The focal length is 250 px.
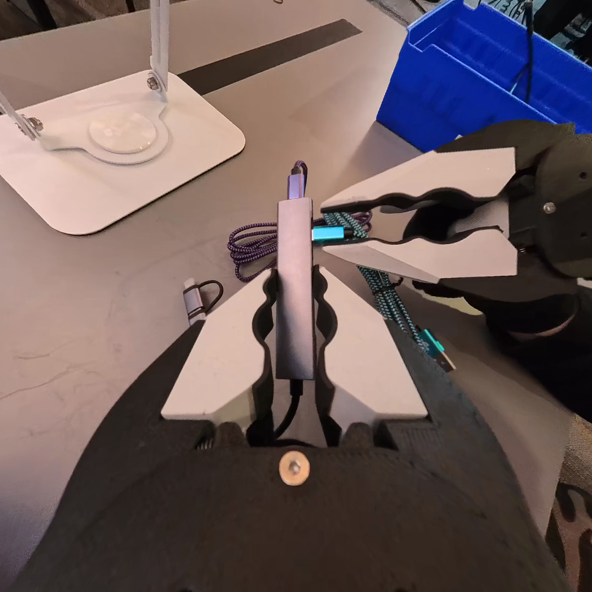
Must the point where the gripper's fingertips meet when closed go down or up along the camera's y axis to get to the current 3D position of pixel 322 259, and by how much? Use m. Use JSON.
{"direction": "up", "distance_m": 0.024}

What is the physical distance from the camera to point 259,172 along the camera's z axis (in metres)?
0.298

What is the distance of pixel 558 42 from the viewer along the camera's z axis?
209.9 cm

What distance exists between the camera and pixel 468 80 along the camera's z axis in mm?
282

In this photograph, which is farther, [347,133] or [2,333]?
[347,133]

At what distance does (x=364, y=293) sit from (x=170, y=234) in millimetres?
207

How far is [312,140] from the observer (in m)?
0.337

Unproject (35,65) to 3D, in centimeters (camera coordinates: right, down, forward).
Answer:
(-30.2, -26.7, 28.8)

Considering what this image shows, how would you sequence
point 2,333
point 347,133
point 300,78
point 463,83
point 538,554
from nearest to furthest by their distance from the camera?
point 538,554 < point 2,333 < point 463,83 < point 347,133 < point 300,78

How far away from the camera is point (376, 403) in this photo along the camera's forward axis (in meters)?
0.065

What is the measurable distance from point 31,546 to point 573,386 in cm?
43.5

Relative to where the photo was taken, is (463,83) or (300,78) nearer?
(463,83)

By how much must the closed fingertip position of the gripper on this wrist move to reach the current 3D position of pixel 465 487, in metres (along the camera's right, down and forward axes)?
(0.034, 0.054, -0.102)

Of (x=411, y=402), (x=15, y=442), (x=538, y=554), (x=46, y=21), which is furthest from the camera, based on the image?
(x=46, y=21)

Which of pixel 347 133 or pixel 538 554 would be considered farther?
pixel 347 133

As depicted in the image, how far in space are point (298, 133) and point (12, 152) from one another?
0.303m

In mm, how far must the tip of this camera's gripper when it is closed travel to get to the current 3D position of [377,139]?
327

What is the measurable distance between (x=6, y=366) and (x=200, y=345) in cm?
20.8

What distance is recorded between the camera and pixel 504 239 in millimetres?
130

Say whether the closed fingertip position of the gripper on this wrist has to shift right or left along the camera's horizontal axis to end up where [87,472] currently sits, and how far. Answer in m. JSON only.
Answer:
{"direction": "left", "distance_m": 0.044}

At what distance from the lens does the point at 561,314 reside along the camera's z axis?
188mm

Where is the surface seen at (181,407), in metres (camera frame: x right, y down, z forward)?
(-0.030, 0.029, 0.064)

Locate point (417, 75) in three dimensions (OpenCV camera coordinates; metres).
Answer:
(0.151, -0.273, 0.307)

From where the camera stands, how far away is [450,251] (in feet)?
0.428

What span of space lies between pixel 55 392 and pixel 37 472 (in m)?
0.050

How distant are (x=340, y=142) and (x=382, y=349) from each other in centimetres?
35.3

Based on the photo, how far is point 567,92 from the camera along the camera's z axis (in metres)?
0.375
